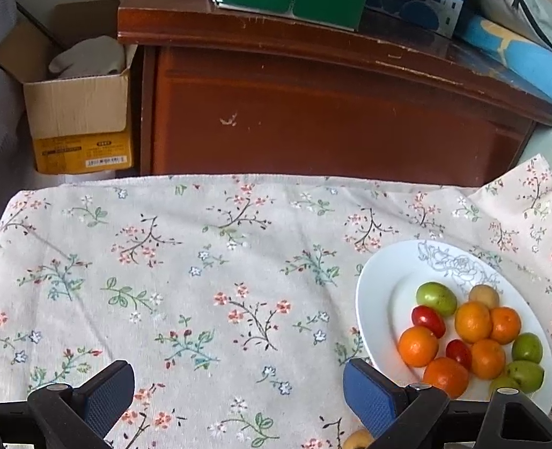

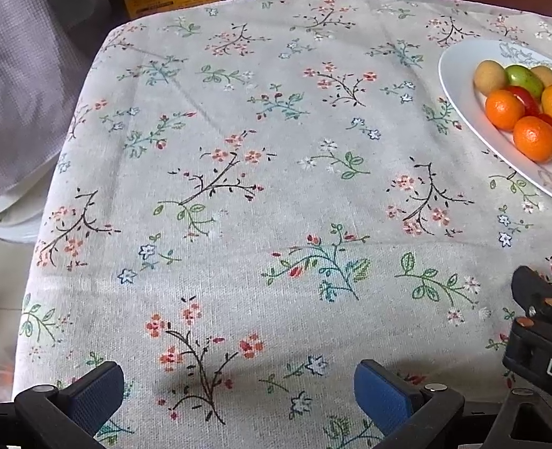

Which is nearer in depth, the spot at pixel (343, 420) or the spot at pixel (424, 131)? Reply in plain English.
The spot at pixel (343, 420), by the look of it.
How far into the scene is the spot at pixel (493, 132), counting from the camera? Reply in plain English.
Maybe 23.3 centimeters.
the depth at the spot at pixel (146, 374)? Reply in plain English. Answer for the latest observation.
Looks like 15.8 centimeters.
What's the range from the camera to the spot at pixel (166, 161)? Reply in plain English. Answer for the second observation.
That's 23.6 centimeters.
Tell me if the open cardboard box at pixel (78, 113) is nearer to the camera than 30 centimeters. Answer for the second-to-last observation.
No
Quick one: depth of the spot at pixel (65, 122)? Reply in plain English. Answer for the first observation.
The depth is 40.5 centimeters.
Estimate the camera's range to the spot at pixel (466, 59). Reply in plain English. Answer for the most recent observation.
The depth is 28.5 centimeters.
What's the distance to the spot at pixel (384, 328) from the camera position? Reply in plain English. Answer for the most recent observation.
I'd estimate 17.2 centimeters.
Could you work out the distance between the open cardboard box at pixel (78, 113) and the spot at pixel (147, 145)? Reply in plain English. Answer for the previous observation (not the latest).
About 14.0 centimeters apart.
